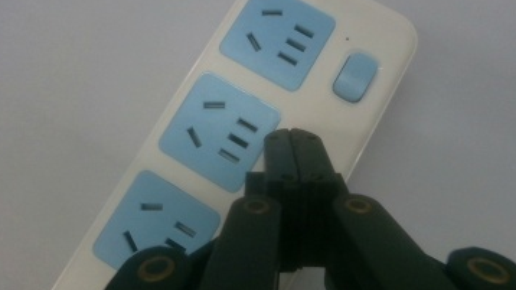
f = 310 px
Input: Is the width of the blue switch smaller than 0.026 m? Format: JSON
Output: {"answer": true}
Input: Which way does the blue switch need to move, left or right, to be horizontally centred in the photo? Format: JSON
Output: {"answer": "left"}
